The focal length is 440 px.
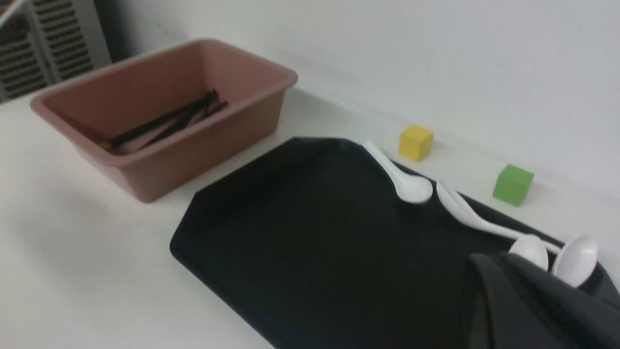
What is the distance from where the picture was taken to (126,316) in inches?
16.64

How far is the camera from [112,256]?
47.8cm

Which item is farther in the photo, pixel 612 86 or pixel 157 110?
pixel 157 110

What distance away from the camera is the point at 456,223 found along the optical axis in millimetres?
509

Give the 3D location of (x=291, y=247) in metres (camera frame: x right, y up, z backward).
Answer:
(-0.020, -0.077, -0.483)

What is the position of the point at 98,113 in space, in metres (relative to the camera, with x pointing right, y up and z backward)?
(-0.320, 0.098, -0.667)

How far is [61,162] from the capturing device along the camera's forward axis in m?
0.621

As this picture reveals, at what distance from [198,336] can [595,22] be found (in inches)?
20.99

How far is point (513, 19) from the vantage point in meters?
0.543

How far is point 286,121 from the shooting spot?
0.710 metres

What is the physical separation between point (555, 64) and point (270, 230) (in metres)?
0.398

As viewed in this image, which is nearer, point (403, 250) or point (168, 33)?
point (403, 250)

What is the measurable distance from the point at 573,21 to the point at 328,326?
17.13 inches

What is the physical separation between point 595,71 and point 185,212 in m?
0.512

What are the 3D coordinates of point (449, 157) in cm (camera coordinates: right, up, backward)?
(20.0, 3.0, -62.8)

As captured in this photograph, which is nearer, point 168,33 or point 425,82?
point 425,82

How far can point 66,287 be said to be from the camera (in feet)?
1.475

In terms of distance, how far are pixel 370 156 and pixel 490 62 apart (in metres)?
0.201

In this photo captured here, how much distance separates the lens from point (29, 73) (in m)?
0.879

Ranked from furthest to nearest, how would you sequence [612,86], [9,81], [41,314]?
[9,81]
[612,86]
[41,314]

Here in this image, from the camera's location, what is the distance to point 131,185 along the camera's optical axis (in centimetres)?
51.9

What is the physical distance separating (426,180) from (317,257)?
16.6 cm

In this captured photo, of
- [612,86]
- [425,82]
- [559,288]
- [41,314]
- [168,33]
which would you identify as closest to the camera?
[559,288]
